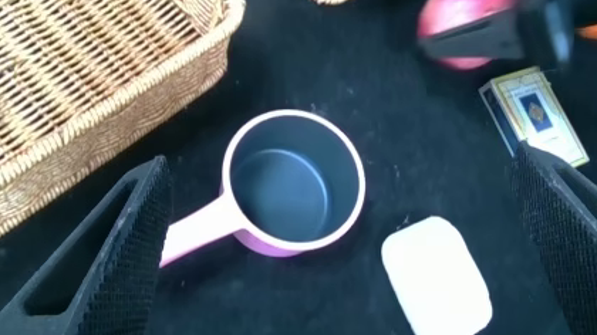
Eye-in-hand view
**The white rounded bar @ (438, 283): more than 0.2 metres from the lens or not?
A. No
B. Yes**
B

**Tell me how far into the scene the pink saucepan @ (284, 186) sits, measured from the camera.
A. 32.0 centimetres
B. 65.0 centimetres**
A

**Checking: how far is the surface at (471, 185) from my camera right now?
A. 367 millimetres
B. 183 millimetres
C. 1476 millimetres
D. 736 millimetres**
A

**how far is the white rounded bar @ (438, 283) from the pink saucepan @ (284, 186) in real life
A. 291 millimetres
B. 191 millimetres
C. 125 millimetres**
C

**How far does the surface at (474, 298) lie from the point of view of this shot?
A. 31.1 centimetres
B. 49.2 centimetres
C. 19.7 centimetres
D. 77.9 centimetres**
A

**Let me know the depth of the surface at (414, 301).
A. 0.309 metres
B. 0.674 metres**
A

